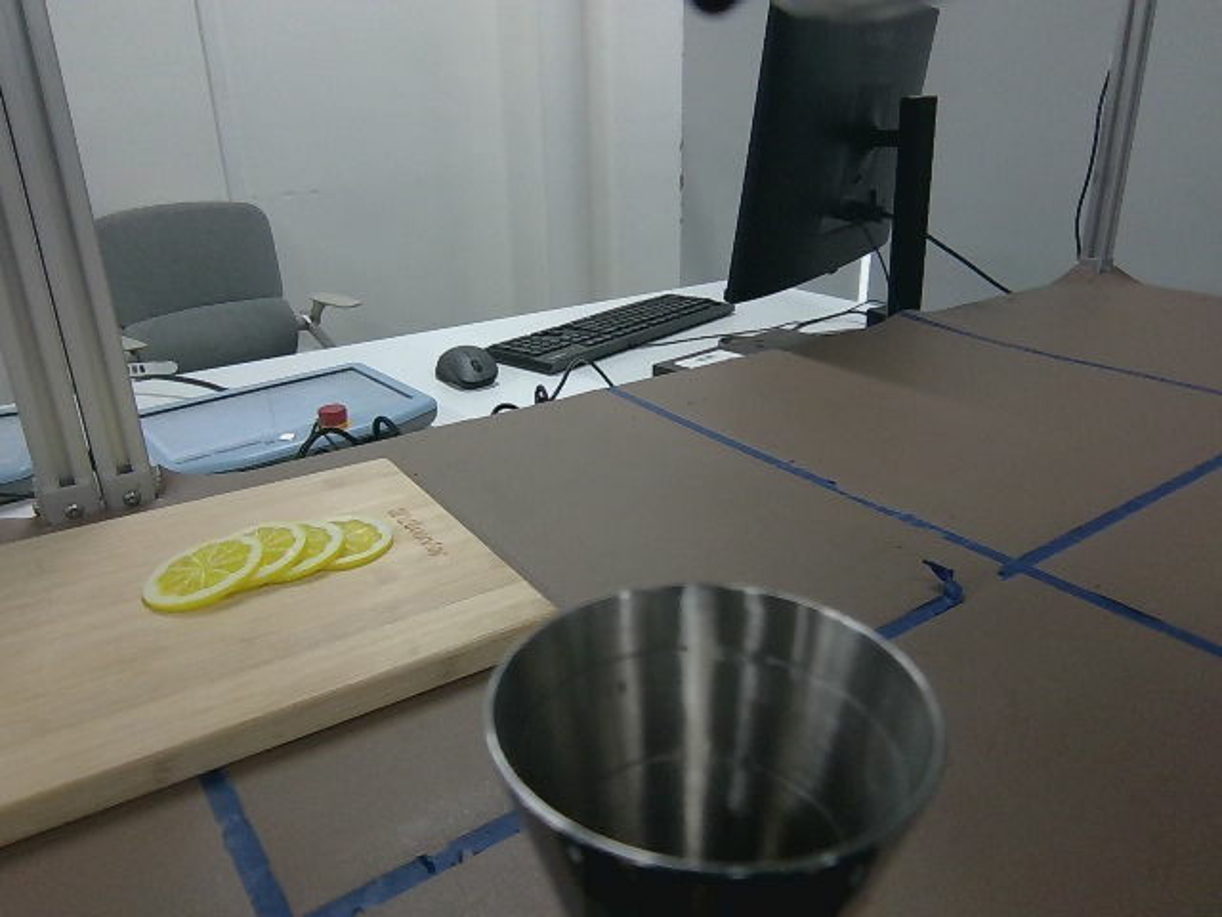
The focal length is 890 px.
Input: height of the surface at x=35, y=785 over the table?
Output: 1.7 centimeters
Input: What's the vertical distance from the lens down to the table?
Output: 24.5 centimeters
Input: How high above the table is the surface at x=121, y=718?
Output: 1.6 centimeters
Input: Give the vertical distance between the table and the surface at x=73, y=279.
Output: 14.6 centimeters
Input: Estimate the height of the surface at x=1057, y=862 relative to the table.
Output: 0.0 centimeters
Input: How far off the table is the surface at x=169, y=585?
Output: 2.0 centimeters
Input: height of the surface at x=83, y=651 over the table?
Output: 1.6 centimeters
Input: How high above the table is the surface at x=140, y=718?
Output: 1.6 centimeters
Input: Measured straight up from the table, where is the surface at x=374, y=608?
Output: 1.6 centimeters
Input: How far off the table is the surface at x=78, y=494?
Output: 1.9 centimeters
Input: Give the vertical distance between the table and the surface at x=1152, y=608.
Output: 0.0 centimeters
